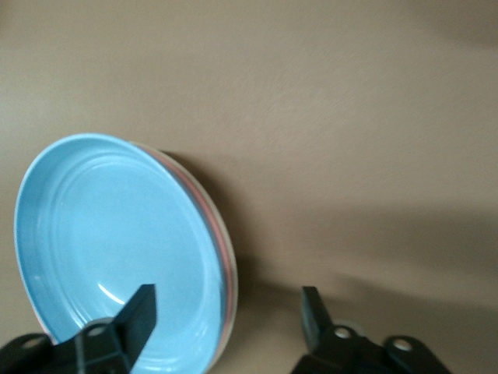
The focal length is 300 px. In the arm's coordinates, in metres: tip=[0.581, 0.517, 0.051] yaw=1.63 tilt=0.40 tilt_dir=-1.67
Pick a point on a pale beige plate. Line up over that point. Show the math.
Pale beige plate: at (234, 301)
Where the gripper would land: (265, 268)
Gap right in the image ≈ -0.012 m
Gap up in the image ≈ -0.014 m
Image right, in the arm's axes = (cos(yaw), sin(yaw)) = (cos(1.63), sin(1.63)) = (-0.059, 0.998)
Image up, in the arm's axes = (-sin(yaw), cos(yaw)) = (-0.998, -0.059)
Move = gap right × image right + gap up × image up = -0.012 × (-0.059, 0.998) + (-0.014) × (-0.998, -0.059) = (0.015, -0.011) m
Target = tip + move = (0.581, 0.517) + (0.015, -0.011) = (0.596, 0.506) m
Distance to move = √(0.015² + (-0.011)²) = 0.019 m
Already lined up (within 0.02 m)? 0.019 < 0.02, so yes
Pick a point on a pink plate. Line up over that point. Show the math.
Pink plate: at (222, 256)
Where the gripper would land: (265, 268)
Gap right in the image ≈ -0.015 m
Gap up in the image ≈ 0.017 m
Image right, in the arm's axes = (cos(yaw), sin(yaw)) = (cos(1.63), sin(1.63)) = (-0.059, 0.998)
Image up, in the arm's axes = (-sin(yaw), cos(yaw)) = (-0.998, -0.059)
Move = gap right × image right + gap up × image up = -0.015 × (-0.059, 0.998) + 0.017 × (-0.998, -0.059) = (-0.016, -0.016) m
Target = tip + move = (0.581, 0.517) + (-0.016, -0.016) = (0.565, 0.501) m
Distance to move = √((-0.016)² + (-0.016)²) = 0.023 m
Already lined up (within 0.02 m)? 0.023 ≥ 0.02, so no
